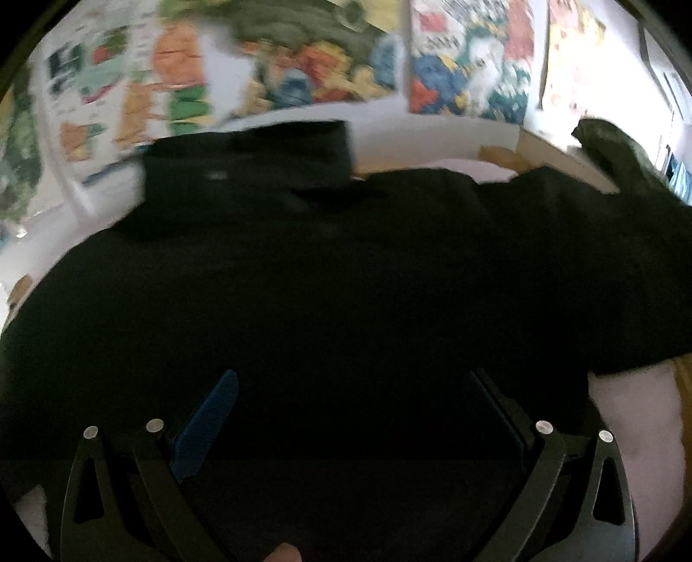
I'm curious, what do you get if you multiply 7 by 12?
84
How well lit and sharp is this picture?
The dark fabric is so underexposed that little detail shows, while the background is brighter but somewhat blurry.
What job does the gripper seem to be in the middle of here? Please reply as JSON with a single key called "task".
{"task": "handling a dark garment or piece of fabric"}
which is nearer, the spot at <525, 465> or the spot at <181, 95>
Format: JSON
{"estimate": "spot at <525, 465>"}
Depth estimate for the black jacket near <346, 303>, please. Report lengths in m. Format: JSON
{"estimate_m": 0.189}
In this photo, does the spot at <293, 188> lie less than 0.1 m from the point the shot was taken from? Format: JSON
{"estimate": false}
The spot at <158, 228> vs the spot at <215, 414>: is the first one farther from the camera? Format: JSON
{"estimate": true}
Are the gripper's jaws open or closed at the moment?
Wide open
